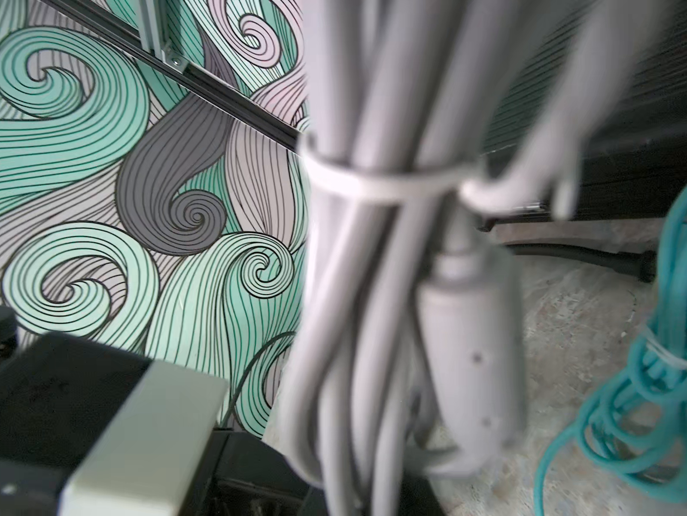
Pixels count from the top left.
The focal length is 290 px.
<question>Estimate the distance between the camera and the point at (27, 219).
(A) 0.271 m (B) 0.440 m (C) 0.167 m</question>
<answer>(B) 0.440 m</answer>
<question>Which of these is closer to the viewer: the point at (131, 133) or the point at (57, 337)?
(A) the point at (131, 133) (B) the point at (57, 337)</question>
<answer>(B) the point at (57, 337)</answer>
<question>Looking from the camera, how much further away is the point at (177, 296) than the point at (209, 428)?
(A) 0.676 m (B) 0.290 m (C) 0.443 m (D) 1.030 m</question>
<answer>(C) 0.443 m</answer>
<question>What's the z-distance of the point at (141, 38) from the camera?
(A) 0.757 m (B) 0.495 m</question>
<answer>(B) 0.495 m</answer>
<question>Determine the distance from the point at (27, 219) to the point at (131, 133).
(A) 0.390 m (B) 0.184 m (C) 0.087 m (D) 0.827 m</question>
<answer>(B) 0.184 m</answer>
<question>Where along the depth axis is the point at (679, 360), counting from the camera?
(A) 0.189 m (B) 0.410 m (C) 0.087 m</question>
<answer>(C) 0.087 m</answer>
